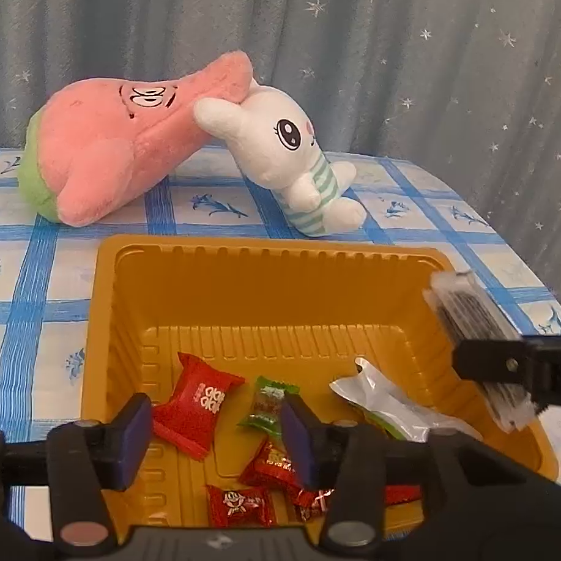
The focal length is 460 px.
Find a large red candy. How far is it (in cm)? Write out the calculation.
Location: (197, 401)
Endpoints: (175, 446), (211, 367)
Apparent span = √((211 - 175)² + (446 - 367)²) = 87 px
True span ≈ 5.4 cm
Distance = focal length · true span / apparent span = 460 · 5.4 / 87 = 28.6 cm
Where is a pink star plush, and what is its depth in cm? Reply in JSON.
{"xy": [121, 150], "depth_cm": 36.7}
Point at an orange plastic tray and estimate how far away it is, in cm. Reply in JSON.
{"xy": [268, 248], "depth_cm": 31.6}
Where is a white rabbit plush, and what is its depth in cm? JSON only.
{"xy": [292, 150], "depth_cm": 38.3}
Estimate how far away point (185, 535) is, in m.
0.060
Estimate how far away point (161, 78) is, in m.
0.559
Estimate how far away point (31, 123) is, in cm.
39.3
